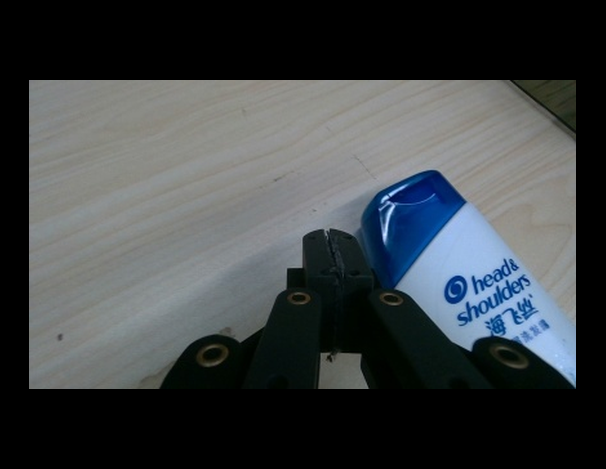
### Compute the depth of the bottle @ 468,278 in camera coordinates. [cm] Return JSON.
{"value_cm": 9.8}

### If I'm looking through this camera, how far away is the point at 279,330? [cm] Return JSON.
{"value_cm": 6.0}

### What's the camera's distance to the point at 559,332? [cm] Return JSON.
{"value_cm": 9.2}

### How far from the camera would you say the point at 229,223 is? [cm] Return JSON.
{"value_cm": 13.7}

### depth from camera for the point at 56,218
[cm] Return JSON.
{"value_cm": 13.0}

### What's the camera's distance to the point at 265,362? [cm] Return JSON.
{"value_cm": 5.1}

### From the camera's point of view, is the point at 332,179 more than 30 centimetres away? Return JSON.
{"value": false}

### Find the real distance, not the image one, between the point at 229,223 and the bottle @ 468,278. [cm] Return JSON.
{"value_cm": 10.4}

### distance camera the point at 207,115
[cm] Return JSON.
{"value_cm": 16.4}

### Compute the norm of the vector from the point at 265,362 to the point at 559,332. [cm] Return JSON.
{"value_cm": 10.1}

